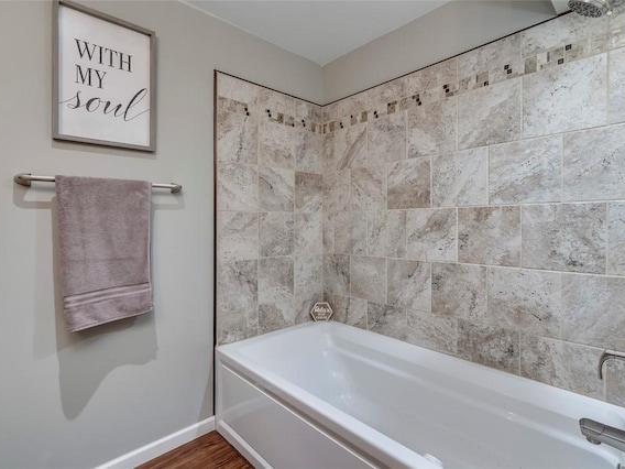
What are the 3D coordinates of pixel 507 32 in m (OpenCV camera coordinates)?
(0.96, -0.99, 1.53)

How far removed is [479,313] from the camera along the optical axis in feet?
5.35

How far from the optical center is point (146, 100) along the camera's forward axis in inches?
64.7

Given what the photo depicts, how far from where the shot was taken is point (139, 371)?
1670 mm

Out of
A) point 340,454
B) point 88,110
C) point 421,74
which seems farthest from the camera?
point 421,74

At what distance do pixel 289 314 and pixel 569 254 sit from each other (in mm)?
1664

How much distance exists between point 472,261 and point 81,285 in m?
1.88

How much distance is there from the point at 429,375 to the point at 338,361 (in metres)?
0.65

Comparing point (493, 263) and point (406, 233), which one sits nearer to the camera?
point (493, 263)

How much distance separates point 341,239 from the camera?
2.34 m

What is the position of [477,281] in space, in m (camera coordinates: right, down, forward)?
(0.87, 0.25, 1.63)

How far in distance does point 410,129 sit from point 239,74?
114 cm

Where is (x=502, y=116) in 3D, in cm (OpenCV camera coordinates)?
(94, -59, 154)

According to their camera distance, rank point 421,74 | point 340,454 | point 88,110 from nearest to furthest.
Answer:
point 340,454, point 88,110, point 421,74

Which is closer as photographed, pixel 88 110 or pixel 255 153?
pixel 88 110

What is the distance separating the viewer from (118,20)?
60.9 inches

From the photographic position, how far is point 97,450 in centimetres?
155

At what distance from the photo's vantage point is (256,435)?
1.65m

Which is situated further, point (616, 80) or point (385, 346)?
point (385, 346)

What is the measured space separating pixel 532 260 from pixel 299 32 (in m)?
1.91

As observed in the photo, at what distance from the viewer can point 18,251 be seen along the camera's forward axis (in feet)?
4.44

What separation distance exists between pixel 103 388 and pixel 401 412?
1551mm

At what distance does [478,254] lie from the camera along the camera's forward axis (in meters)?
1.62
